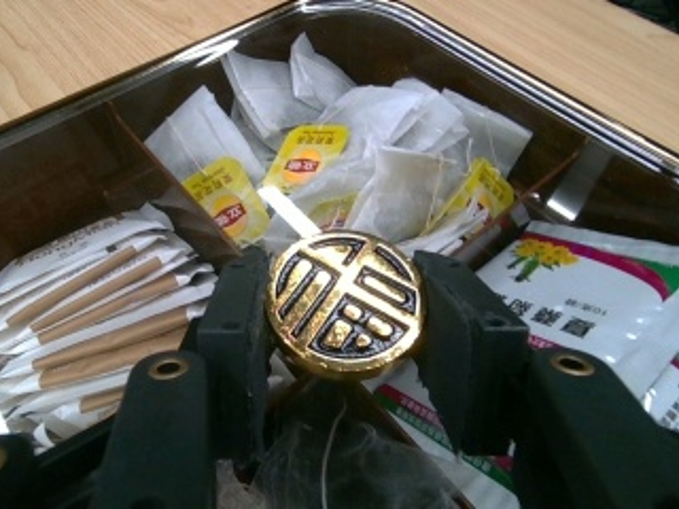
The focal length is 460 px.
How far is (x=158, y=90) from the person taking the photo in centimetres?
17.1

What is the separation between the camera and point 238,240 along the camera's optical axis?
0.169 m

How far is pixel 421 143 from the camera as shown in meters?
0.173

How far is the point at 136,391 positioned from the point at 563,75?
1.011 ft

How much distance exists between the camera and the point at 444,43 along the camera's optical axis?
190 mm

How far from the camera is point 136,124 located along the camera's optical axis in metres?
0.172

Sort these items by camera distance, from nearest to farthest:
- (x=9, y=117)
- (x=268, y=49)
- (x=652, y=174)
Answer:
(x=652, y=174), (x=268, y=49), (x=9, y=117)

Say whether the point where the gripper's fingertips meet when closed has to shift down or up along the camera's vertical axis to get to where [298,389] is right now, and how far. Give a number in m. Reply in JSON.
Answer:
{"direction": "down", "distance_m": 0.025}

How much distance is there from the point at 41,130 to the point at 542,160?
0.185m

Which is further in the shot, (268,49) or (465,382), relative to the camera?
(268,49)

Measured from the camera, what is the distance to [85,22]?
281mm

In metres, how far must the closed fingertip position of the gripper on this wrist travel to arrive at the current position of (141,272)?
0.070

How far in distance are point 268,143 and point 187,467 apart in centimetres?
14.8

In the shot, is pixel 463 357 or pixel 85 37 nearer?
pixel 463 357

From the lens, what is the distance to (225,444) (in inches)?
2.83

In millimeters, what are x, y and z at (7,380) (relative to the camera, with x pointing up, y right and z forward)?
(-34, -89, 116)

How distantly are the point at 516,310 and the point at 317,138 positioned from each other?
0.298ft

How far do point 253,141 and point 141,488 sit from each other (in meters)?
0.151

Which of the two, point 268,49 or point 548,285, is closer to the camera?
point 548,285

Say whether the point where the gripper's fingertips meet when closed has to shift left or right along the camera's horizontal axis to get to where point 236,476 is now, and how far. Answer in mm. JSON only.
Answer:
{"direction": "left", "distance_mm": 23}

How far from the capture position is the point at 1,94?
0.239 meters

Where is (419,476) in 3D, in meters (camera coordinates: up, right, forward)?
(-0.049, 0.018, 0.104)

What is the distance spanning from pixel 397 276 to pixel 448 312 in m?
0.016

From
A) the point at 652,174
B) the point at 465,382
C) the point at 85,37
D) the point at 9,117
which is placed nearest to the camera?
the point at 465,382

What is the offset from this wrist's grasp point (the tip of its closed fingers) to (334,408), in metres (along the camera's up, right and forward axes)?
(-0.030, -0.001, 0.003)

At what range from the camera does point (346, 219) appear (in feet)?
0.506

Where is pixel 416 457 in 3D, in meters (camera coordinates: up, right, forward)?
(-0.046, 0.018, 0.107)
